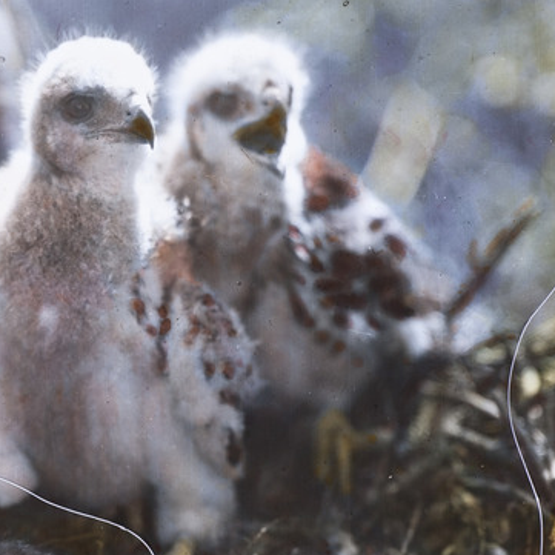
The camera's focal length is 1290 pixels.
Query: Depth reading at the hawk chick with brown spots at (288,229)?
Result: 80 centimeters.
Query: How much distance separates the camera from the surface at (451,129)?
Result: 81 centimeters.
Query: Camera distance of the young hawk at (80,319)?
Result: 77 centimeters.
Query: how far is the young hawk at (80,319) from the surface at (501,179) in real life
Result: 28 centimeters.
Query: How far away does the surface at (139,543) sit from the point where this was shot?
Result: 79 centimeters.
Query: depth of the surface at (501,179)
Result: 81 centimeters.
Query: If I'm looking through this camera, how far away is the surface at (191,3)?
Result: 77 centimeters.
Query: Taking depth into account, what's the distance between the surface at (451,129) and the hawk chick with brown spots at (288,229)?
Result: 12 centimeters.
